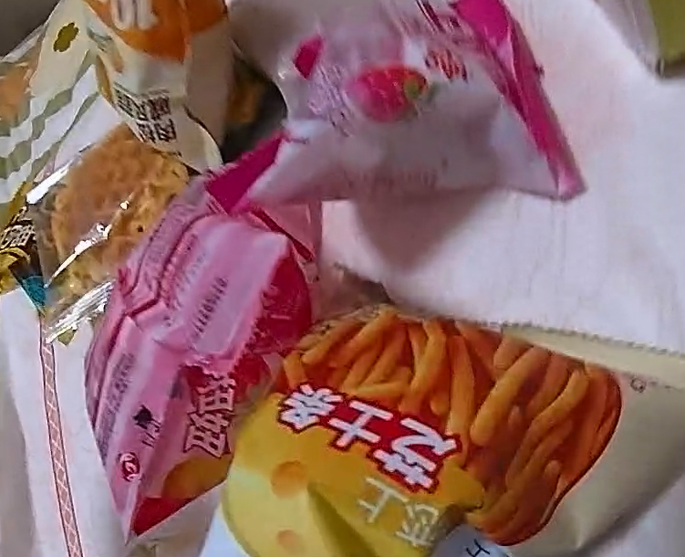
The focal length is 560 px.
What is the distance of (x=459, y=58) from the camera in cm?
14.1

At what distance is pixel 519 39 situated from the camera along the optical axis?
0.17 metres

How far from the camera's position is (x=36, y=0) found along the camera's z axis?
4.143ft

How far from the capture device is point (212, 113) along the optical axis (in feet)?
0.71

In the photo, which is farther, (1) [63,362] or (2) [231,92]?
(1) [63,362]

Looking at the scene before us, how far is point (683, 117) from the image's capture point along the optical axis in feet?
0.46

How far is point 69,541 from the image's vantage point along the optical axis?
10.46 inches

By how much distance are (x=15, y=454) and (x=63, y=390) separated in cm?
7.2

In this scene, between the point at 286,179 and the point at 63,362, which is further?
the point at 63,362

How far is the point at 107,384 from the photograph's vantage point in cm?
15.3

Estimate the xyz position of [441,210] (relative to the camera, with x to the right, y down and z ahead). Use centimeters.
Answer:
(3.1, -2.2, 17.8)

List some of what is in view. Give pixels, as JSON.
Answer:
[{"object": "cheese-stick bag", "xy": [402, 481]}]

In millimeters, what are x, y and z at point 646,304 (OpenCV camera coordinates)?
(80, 4, 134)

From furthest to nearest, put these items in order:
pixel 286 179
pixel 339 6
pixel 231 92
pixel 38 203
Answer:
pixel 38 203, pixel 231 92, pixel 339 6, pixel 286 179

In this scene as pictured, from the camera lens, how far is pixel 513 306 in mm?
156

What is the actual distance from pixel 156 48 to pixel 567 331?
0.17 m

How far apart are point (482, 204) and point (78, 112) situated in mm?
864

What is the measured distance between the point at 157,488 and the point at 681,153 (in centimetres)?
17.9
